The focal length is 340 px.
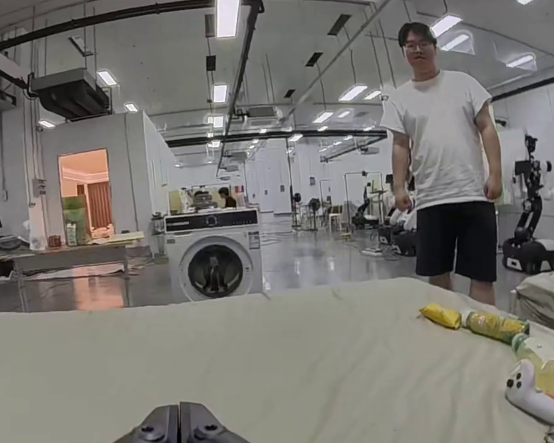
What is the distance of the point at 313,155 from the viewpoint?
8.715 meters

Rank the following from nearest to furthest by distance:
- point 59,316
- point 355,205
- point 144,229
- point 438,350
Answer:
1. point 438,350
2. point 59,316
3. point 144,229
4. point 355,205

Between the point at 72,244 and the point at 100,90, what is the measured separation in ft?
17.846

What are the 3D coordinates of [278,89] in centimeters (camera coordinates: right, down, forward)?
(19.1, -377.0, 947.2)

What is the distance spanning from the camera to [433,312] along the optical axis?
0.798 meters

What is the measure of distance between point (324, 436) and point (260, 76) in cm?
1008.2

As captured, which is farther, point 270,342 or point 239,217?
point 239,217

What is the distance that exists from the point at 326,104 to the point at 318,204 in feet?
9.225

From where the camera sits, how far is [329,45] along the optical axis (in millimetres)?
8957

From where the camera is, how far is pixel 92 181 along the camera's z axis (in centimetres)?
669.2

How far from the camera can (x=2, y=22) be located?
4.515 m

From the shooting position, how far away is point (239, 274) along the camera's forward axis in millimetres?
2178

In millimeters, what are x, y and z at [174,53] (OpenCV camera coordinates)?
(-2454, -4554, 8186)

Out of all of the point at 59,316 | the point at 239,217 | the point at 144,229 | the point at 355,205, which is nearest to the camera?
the point at 59,316

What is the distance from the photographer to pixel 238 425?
1.412 feet

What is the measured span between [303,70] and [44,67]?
6781 mm

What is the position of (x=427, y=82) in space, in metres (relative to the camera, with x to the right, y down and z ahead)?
(0.810, -0.716, 1.618)

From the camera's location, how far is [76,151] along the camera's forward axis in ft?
20.498

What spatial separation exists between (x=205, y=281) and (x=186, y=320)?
1.264 meters

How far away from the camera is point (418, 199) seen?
5.576ft

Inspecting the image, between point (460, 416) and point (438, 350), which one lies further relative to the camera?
point (438, 350)

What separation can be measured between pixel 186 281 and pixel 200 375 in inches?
61.21

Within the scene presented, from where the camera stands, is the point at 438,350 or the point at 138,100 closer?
the point at 438,350
